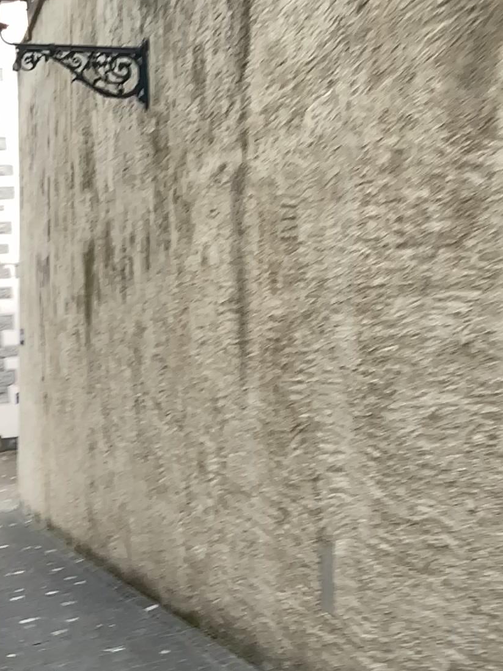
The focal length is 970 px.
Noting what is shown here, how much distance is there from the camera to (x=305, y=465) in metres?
4.08

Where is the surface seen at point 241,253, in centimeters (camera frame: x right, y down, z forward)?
(-5, -40, 476)

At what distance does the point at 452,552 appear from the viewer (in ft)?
9.78

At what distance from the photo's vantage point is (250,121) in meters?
4.61

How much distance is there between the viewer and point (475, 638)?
2884 mm

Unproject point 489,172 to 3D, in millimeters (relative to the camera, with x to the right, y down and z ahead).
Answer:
(672, -463, 2727)

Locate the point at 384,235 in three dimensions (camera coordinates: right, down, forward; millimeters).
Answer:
(456, -344, 3340)

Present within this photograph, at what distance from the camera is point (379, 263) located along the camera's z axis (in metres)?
3.38

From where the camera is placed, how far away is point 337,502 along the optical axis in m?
3.78

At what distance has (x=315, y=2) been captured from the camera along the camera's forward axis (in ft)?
12.7

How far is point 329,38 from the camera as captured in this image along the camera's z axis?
147 inches

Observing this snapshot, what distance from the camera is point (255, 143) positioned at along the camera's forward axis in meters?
4.55
